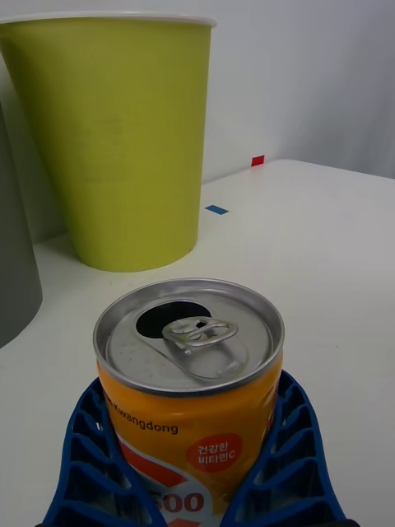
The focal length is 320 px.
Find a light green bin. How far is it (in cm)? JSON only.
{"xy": [119, 139], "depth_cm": 27.8}
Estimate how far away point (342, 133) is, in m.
0.83
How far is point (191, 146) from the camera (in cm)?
31.8
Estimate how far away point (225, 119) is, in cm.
57.8
